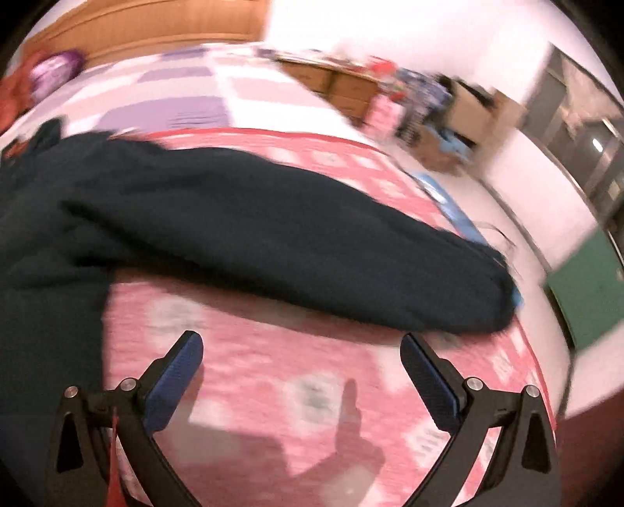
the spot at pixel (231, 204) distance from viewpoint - 180 mm.
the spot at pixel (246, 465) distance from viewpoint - 109 mm.
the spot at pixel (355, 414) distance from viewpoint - 151 mm.
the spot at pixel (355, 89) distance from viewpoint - 1486 mm.
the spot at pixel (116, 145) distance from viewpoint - 169 mm.
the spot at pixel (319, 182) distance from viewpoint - 252 mm.
